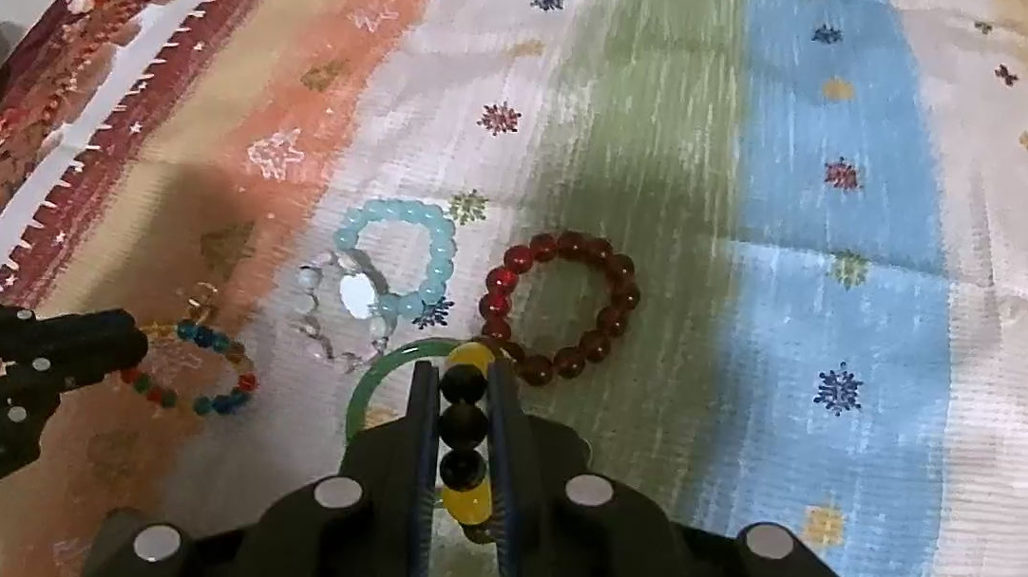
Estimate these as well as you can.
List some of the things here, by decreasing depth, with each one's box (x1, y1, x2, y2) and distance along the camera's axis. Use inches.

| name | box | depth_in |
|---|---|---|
| light blue bead bracelet | [333, 198, 456, 321] | 10.6 |
| green bangle | [345, 338, 462, 443] | 9.9 |
| dark red bead bracelet | [479, 232, 640, 386] | 9.3 |

